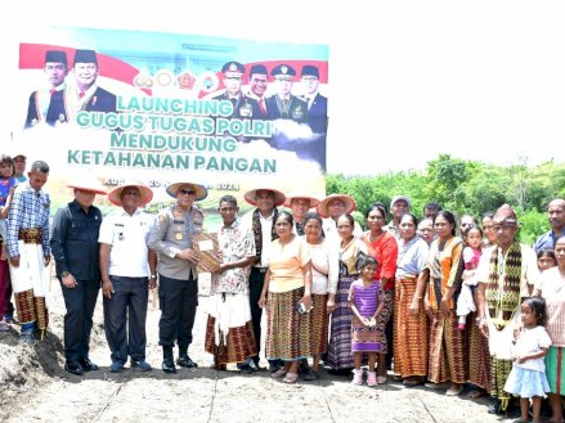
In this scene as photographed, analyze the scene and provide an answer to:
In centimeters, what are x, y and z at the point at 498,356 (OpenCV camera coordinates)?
(157, 106, 585)

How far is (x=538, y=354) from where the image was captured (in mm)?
5483

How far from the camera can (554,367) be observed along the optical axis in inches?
217

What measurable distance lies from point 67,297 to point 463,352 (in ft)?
10.8

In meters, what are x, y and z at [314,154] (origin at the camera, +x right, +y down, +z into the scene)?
(0.46, -0.82, 11.47)

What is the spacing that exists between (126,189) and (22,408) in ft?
6.52

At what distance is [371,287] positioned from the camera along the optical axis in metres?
6.64

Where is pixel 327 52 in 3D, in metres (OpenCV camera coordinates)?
(0.64, -2.28, 11.31)

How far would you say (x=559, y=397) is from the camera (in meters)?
5.71

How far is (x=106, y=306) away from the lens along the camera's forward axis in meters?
6.60

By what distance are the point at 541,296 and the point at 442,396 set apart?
128 centimetres

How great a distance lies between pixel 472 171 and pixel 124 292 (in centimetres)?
6188

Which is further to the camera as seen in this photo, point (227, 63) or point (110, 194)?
point (227, 63)

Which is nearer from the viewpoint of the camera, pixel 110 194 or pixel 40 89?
pixel 110 194

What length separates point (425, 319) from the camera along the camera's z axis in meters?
6.69

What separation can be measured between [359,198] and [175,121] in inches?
1215

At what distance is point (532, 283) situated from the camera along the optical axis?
5.78 metres

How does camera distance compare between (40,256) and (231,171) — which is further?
(231,171)

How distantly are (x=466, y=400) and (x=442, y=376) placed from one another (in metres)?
0.29

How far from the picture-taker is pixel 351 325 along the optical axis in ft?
22.3

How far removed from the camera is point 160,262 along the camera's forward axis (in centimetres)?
681
